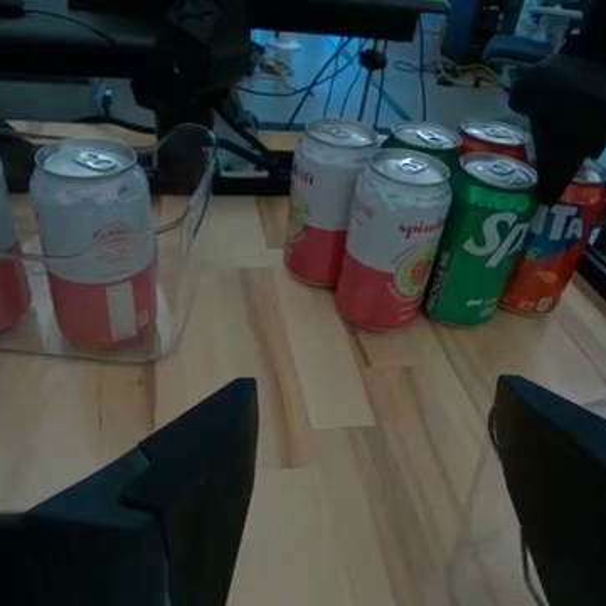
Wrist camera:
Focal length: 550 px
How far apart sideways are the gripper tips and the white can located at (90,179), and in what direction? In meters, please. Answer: left by 0.131 m
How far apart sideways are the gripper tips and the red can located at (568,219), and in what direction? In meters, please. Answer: right by 0.173 m
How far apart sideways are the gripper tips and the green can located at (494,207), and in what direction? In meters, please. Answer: right by 0.109 m
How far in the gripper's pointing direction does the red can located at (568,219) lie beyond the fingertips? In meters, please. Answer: 0.297 m
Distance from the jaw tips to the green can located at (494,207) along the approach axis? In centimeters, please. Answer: 26.9 cm
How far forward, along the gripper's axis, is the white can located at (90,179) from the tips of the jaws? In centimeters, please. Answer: 20.2 cm
